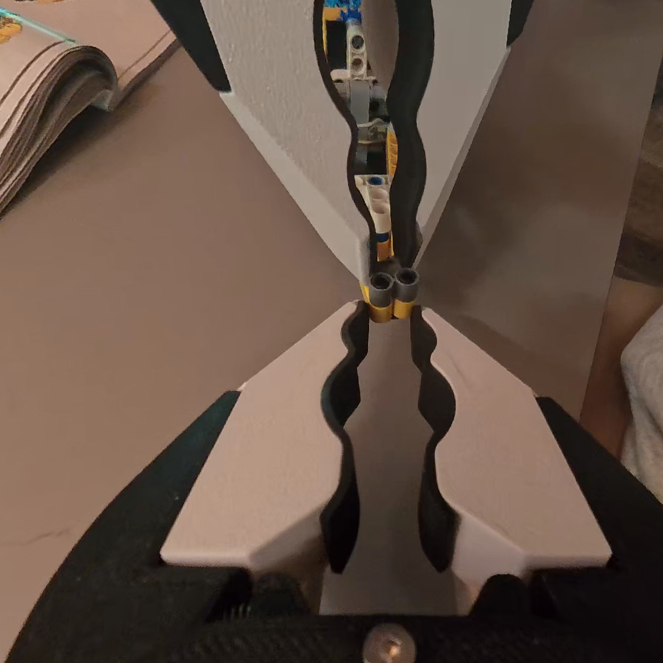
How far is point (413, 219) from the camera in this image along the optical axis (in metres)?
0.116

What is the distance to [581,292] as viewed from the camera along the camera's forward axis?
20.6 cm

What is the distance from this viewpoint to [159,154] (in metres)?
0.229

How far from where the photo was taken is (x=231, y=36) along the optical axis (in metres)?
0.086

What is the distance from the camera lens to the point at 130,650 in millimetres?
56

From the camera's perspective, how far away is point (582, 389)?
18.0 cm

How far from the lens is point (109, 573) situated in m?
0.065

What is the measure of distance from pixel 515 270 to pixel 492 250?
0.050 feet

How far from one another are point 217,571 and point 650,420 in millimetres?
165

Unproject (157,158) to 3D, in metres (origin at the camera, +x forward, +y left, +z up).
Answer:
(0.228, 0.079, 0.081)

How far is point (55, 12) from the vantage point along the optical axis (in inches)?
10.52

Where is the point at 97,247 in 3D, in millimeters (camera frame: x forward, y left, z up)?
(201, 93, 34)

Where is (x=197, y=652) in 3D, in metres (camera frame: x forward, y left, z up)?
(0.051, 0.015, -0.036)

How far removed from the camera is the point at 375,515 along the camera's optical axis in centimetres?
15.3
